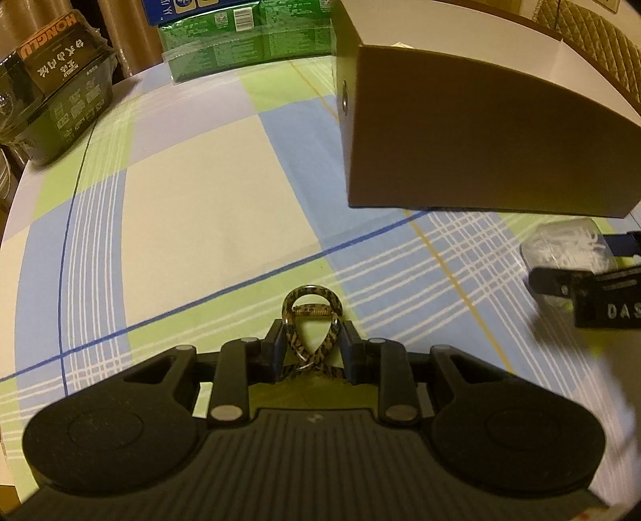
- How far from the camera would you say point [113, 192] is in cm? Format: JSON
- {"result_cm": 23.7}
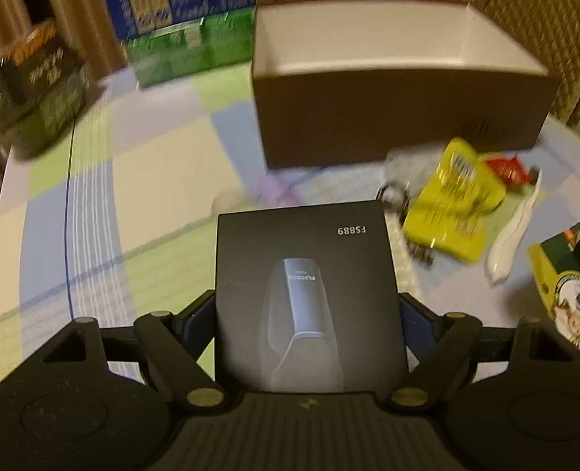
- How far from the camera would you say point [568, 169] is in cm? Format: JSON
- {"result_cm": 34.2}
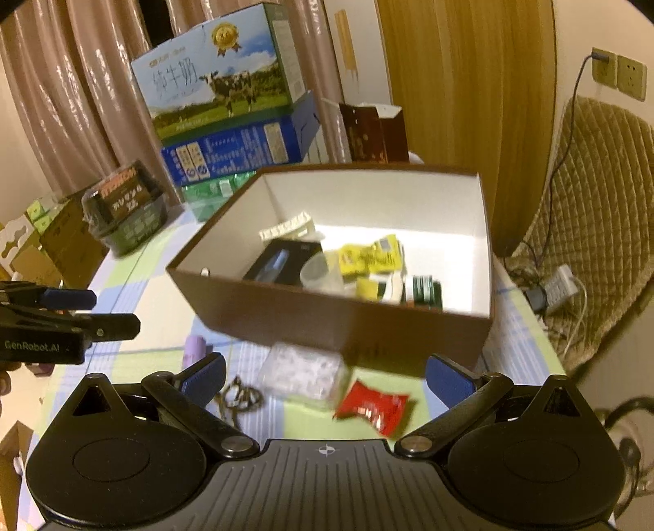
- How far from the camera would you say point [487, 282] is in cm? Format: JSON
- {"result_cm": 24.6}
